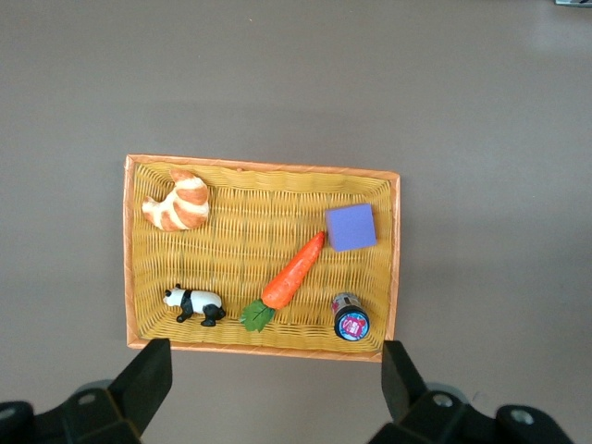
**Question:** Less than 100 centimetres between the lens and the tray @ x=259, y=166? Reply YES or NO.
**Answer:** YES

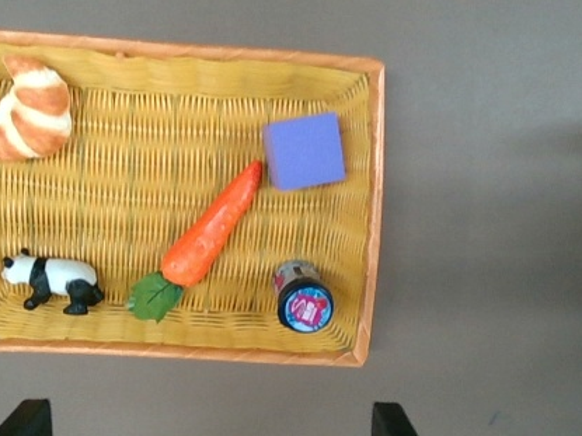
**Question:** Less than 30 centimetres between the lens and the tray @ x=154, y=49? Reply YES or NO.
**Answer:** NO

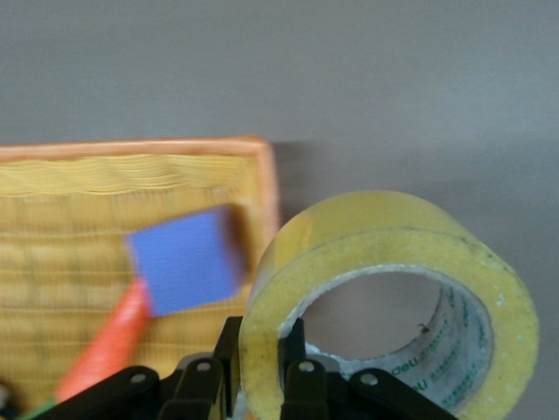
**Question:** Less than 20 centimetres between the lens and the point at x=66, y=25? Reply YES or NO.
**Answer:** NO

